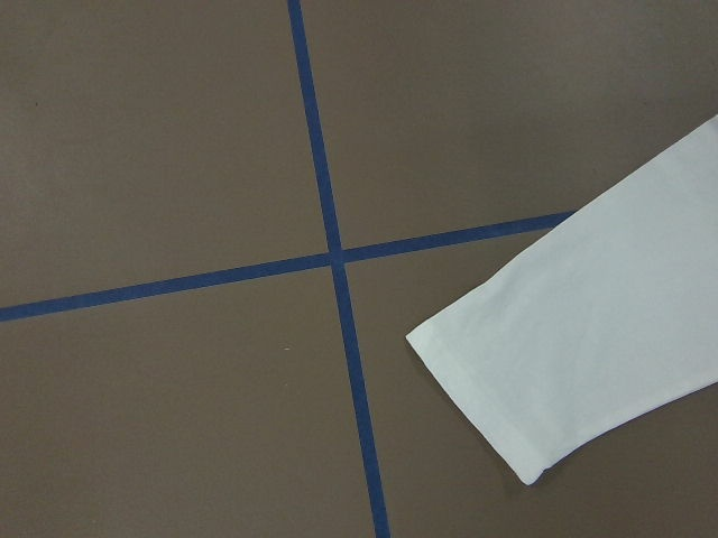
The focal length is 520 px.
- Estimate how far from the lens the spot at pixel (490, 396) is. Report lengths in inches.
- ~14.5 inches
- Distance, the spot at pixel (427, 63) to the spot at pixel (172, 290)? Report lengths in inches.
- ~10.4 inches
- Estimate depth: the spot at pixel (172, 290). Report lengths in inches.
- ~14.9 inches
